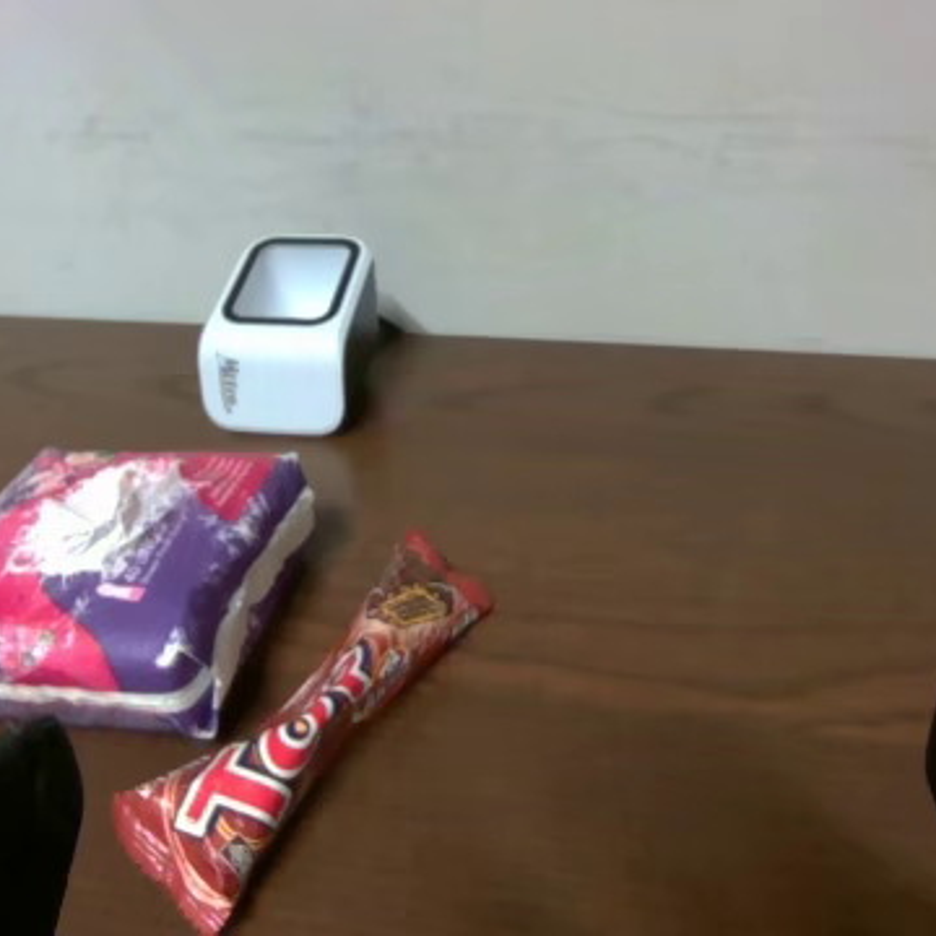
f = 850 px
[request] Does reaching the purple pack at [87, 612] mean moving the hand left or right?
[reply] Left
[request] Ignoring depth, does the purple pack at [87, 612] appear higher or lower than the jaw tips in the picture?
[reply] Higher
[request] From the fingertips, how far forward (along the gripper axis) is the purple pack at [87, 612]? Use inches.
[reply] 6.6 inches
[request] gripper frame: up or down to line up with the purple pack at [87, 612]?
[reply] Down
